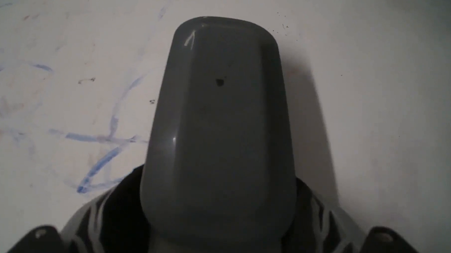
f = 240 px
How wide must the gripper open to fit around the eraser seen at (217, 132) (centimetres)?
I'd estimate 6.0 cm.
